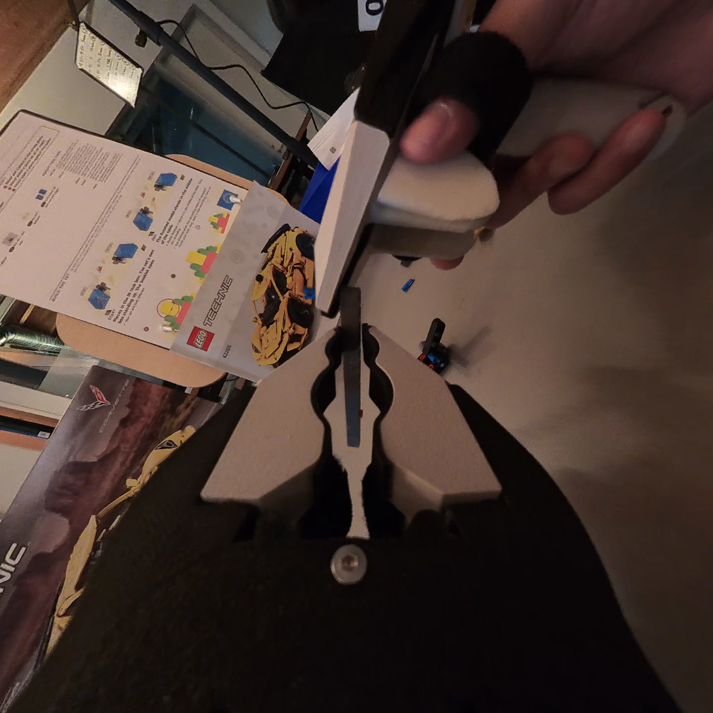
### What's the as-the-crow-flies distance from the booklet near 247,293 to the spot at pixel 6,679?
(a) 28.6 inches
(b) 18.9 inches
(b) 18.9 inches

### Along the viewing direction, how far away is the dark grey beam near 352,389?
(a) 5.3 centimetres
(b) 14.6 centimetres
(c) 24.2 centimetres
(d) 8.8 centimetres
(b) 14.6 centimetres

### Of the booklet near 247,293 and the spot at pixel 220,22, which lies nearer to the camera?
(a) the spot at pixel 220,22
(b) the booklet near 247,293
(b) the booklet near 247,293

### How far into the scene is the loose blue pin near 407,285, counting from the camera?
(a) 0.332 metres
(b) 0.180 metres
(a) 0.332 metres

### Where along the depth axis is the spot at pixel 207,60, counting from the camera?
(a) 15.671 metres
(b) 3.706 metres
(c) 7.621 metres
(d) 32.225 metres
(b) 3.706 metres

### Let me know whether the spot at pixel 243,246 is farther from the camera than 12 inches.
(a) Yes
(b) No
(a) Yes

